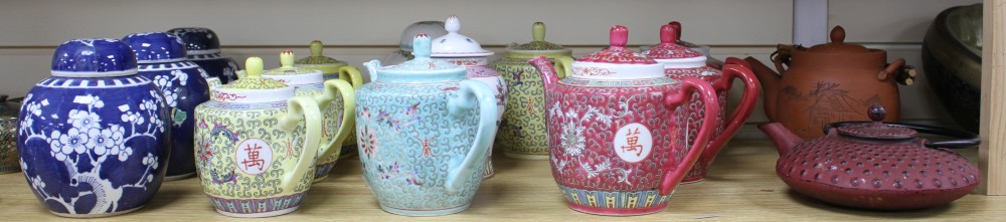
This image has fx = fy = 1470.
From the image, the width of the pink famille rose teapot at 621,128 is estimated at 14 cm.
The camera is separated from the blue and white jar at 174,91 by 136 cm.
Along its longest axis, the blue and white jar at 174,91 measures 14 cm.
